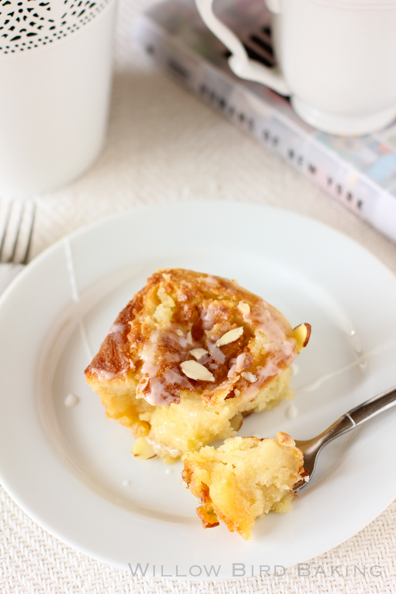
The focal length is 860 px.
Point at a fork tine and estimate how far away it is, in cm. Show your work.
Position in the image: (29, 235)
Endpoints: (24, 263), (34, 202)
Size in the image = √((34 - 24)² + (263 - 202)²) = 62 px
Actual size ≈ 2.9 cm
Depth = focal length · actual size / size in the image = 860 · 2.9 / 62 = 40.2 cm
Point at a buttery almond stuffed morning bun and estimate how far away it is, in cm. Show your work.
Position in the image: (193, 361)
Endpoints: (103, 402), (308, 323)
Size in the image = √((308 - 103)² + (402 - 323)²) = 220 px
Actual size ≈ 8.4 cm
Depth = focal length · actual size / size in the image = 860 · 8.4 / 220 = 32.8 cm
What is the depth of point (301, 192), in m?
0.437
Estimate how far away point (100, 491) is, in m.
0.321
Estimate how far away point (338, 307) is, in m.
0.369
